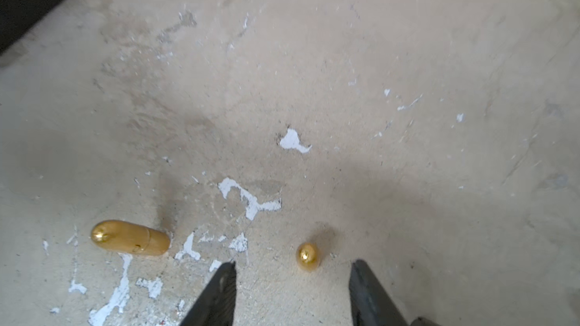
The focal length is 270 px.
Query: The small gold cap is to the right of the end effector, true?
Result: yes
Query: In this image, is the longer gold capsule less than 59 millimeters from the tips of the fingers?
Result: no
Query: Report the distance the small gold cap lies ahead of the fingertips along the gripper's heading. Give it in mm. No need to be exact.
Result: 63 millimeters
